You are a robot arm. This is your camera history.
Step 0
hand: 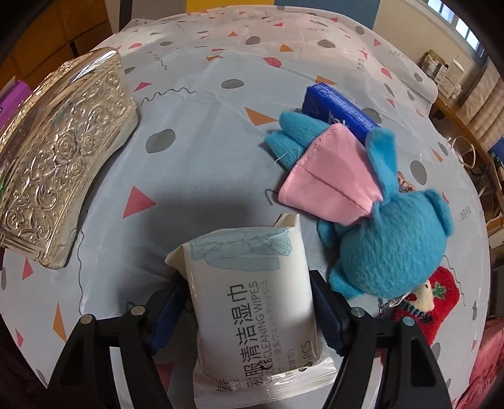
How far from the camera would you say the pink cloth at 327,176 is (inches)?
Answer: 4.4
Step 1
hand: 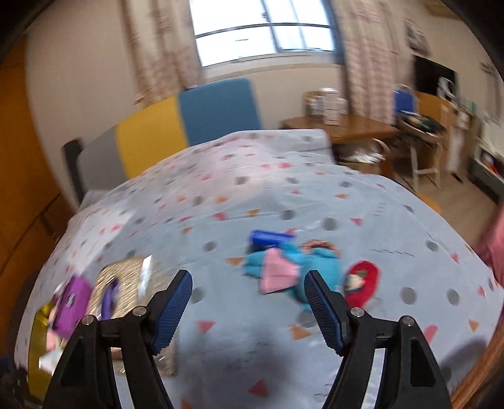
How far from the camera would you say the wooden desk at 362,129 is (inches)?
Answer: 30.3
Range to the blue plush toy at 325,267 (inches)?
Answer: 9.2
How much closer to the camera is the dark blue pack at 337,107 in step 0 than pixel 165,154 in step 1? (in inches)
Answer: 30.3
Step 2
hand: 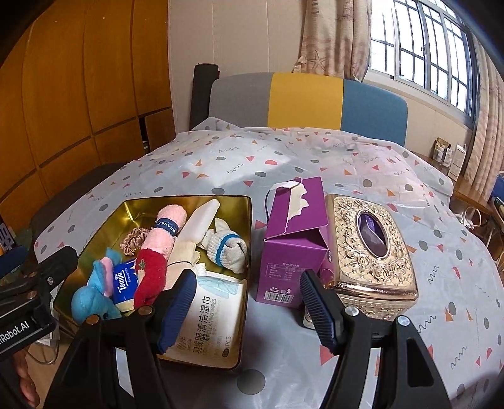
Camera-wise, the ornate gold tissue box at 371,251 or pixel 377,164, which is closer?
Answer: ornate gold tissue box at 371,251
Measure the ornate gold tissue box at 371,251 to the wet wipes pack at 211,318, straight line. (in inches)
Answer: 7.3
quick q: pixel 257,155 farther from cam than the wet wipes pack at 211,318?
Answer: yes
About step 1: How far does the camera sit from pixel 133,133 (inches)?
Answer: 32.4
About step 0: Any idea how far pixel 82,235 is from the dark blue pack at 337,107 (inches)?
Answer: 8.9
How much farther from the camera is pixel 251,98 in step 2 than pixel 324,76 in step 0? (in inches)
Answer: 27.9
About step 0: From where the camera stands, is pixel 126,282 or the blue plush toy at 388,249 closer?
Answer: blue plush toy at 388,249
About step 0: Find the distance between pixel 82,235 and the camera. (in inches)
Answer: 4.6
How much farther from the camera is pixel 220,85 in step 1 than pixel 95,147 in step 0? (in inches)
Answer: 27.1
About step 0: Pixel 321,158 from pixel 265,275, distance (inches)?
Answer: 3.2
